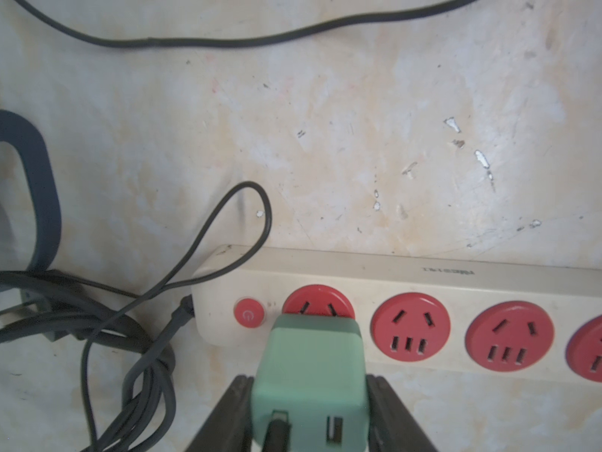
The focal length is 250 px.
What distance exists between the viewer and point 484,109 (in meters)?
0.11

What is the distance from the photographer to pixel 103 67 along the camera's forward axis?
119mm

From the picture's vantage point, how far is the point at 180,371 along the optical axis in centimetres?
17.2

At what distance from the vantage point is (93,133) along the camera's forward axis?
12.8cm

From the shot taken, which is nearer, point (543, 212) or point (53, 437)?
point (543, 212)

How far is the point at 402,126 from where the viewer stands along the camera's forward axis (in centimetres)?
11.6

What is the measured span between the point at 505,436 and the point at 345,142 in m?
0.21

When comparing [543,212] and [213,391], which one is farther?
[213,391]

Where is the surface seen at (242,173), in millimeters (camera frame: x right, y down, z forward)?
(-29, -24, 128)

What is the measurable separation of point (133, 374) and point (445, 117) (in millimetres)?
212

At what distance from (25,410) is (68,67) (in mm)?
253

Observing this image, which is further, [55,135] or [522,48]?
[55,135]

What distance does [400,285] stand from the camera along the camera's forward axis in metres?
0.11

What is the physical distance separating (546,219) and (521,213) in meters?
0.01

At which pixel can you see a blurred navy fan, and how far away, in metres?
[46,196], 0.137 metres

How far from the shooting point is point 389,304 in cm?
11.3

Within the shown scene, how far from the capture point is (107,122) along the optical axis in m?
0.13

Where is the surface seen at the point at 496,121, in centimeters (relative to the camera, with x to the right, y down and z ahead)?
(8.5, -4.3, 11.2)
